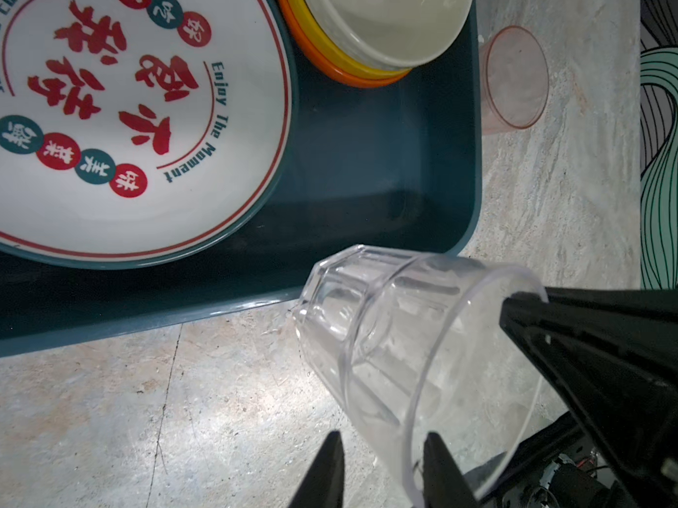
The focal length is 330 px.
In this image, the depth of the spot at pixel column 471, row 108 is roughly 24 cm.
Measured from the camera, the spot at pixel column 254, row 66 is 22 cm away.
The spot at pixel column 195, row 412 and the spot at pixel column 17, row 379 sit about 10 cm from each other.
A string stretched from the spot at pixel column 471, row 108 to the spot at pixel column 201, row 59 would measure 19 cm.
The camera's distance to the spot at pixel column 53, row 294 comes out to 21 cm.
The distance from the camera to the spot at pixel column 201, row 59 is 22 cm.
